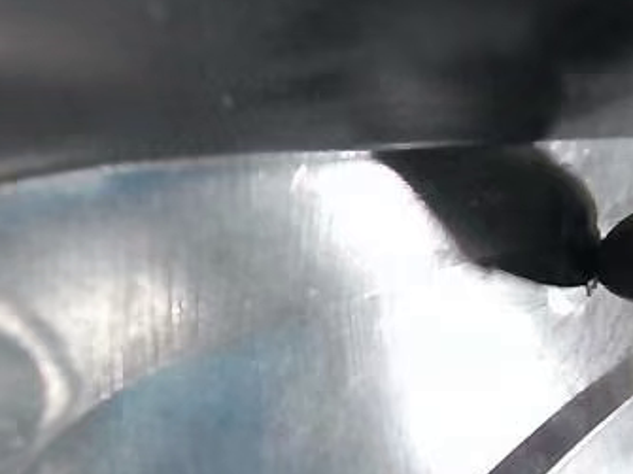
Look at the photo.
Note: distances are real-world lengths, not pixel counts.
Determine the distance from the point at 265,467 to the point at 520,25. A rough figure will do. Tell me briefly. Around 3 inches.
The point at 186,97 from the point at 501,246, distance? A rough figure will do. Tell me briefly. Around 2 inches.
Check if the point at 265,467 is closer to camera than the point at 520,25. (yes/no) no
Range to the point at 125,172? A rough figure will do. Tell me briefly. Roughly 4 inches from the viewpoint.
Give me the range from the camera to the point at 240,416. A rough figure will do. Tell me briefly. About 4 inches from the camera.
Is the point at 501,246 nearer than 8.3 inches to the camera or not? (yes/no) yes
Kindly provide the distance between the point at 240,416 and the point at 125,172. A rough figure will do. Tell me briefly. Around 2 inches.
